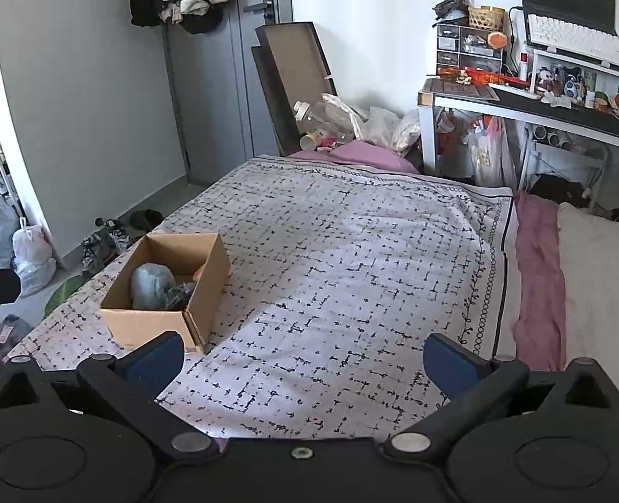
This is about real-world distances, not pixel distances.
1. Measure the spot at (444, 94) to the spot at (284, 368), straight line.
approx 77.7 cm
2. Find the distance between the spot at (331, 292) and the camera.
It's roughly 61.8 cm from the lens.
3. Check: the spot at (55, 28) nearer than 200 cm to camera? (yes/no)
yes
